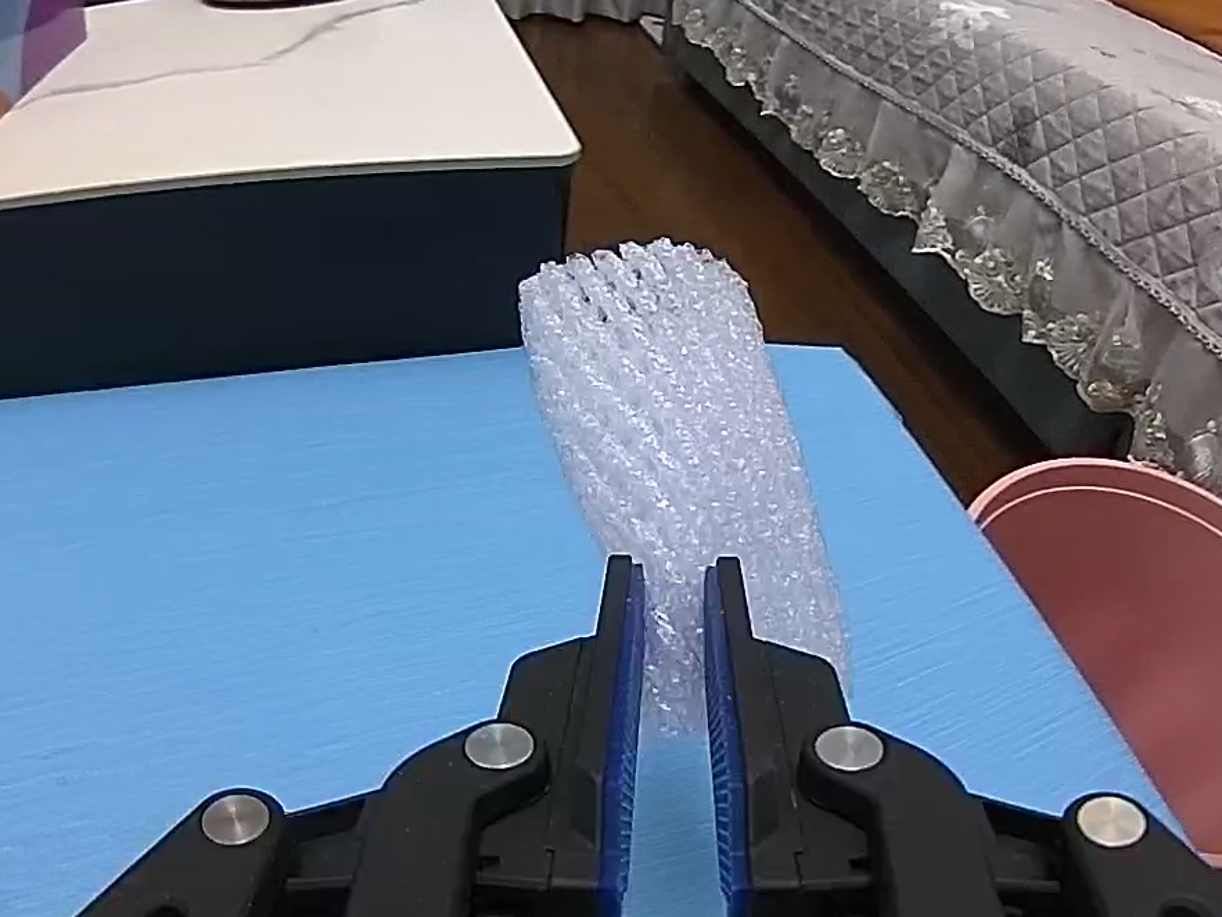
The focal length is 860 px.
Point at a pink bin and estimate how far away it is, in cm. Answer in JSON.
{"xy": [1218, 655], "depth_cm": 41.4}
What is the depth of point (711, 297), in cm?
16.1
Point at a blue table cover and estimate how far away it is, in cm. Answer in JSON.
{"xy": [194, 593], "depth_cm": 25.1}
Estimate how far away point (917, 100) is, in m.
0.920
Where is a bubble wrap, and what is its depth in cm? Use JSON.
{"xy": [649, 362], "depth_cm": 15.0}
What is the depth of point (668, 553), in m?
0.133
